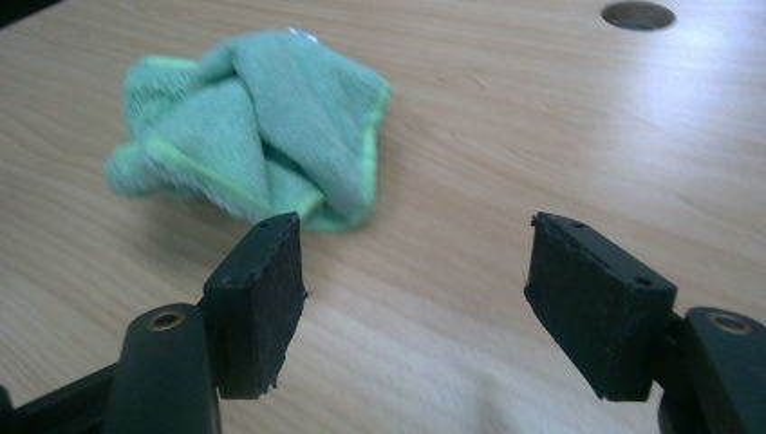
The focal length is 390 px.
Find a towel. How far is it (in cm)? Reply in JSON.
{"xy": [253, 120], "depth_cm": 17.6}
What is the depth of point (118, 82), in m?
0.306
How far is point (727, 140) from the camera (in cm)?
20.7
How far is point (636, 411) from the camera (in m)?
0.131
